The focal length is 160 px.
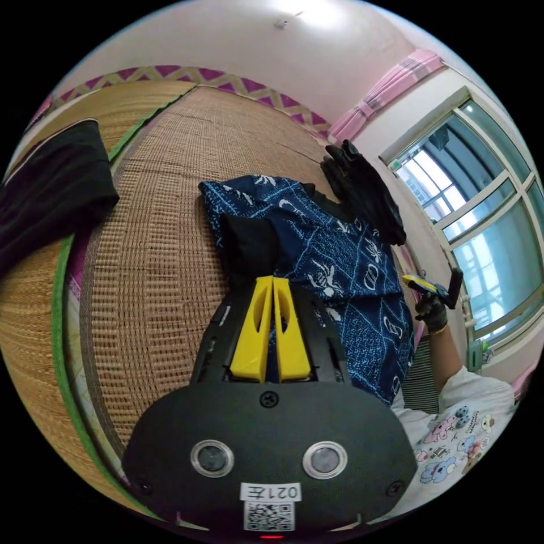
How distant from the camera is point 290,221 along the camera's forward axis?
0.874ft

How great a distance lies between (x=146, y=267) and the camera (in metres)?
0.147

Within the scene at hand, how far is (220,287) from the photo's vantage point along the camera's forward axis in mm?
187

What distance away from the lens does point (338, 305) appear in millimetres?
256

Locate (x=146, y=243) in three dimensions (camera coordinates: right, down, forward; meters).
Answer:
(-0.154, -0.040, 0.155)

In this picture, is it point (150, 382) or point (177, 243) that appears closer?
point (150, 382)

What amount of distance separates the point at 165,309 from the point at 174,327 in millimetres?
22

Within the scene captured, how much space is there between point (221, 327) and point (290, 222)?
23.0cm

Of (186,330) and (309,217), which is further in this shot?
(309,217)

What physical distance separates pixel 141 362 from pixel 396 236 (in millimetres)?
803

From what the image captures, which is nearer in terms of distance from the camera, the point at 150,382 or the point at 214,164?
the point at 150,382

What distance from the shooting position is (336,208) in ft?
1.336

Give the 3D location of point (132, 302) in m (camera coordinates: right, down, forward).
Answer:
(-0.147, 0.026, 0.126)

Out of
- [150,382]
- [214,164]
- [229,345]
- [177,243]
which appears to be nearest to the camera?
[229,345]

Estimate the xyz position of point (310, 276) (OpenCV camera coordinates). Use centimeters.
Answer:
(5.7, -0.1, 23.8)

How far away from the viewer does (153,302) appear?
140mm

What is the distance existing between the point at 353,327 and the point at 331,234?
0.623ft

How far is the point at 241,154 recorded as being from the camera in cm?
32.8

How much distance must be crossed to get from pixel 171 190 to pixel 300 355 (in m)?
0.273

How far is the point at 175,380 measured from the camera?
0.395ft

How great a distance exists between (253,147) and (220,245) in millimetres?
400

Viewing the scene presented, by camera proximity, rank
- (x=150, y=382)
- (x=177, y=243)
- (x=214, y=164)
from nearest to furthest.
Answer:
(x=150, y=382), (x=177, y=243), (x=214, y=164)

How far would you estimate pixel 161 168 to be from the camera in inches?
7.85
